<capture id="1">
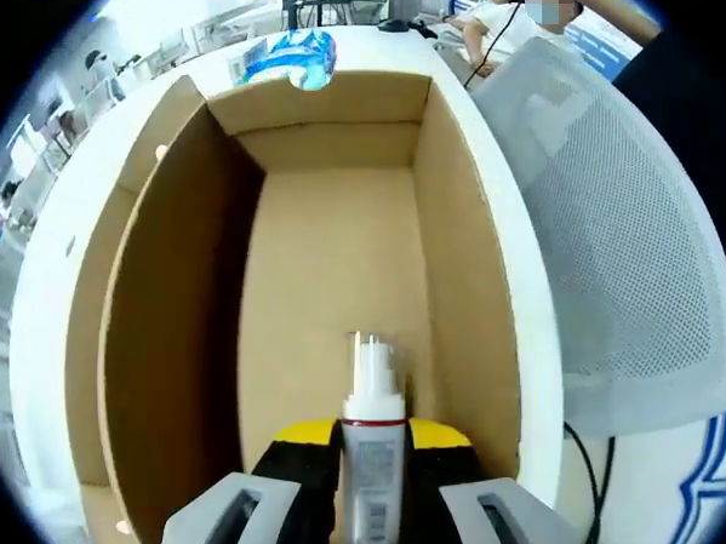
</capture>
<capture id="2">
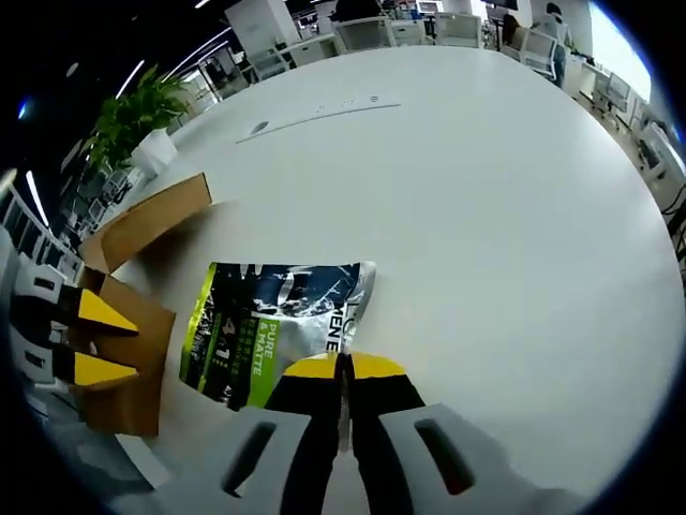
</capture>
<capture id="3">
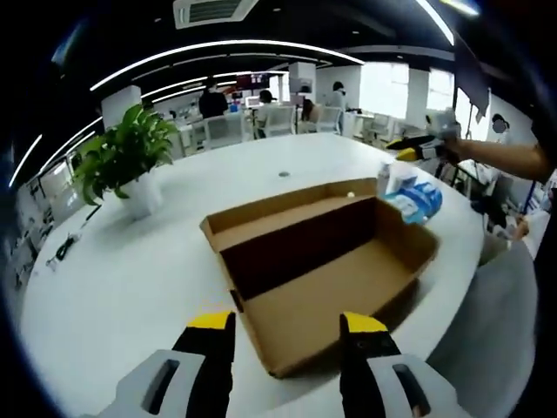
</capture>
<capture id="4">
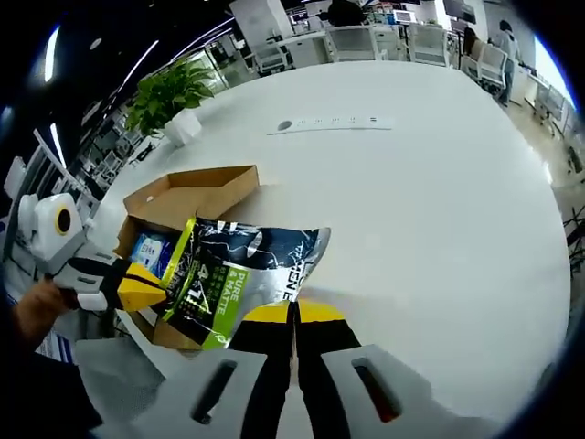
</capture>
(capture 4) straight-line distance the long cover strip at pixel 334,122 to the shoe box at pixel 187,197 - 35.0 centimetres
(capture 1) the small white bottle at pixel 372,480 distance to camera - 7.9 centimetres
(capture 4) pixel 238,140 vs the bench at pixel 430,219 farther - pixel 238,140
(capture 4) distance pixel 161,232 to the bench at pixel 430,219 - 43.9 centimetres
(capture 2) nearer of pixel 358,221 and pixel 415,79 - pixel 358,221
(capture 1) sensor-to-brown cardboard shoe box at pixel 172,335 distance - 10.8 centimetres
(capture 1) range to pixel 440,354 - 13.6 centimetres
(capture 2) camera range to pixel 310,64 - 61.7 centimetres
